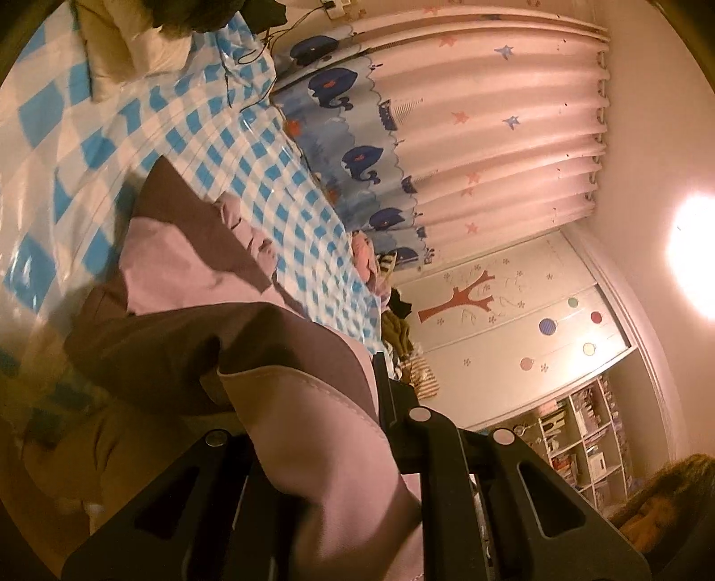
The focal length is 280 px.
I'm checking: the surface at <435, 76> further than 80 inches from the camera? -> No
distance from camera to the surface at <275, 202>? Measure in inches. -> 34.7 inches
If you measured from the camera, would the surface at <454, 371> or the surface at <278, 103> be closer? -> The surface at <278, 103>
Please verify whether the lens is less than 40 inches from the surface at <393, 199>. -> No
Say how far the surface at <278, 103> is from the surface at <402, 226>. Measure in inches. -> 44.5 inches
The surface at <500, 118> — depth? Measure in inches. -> 46.5 inches
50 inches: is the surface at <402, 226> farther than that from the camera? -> Yes
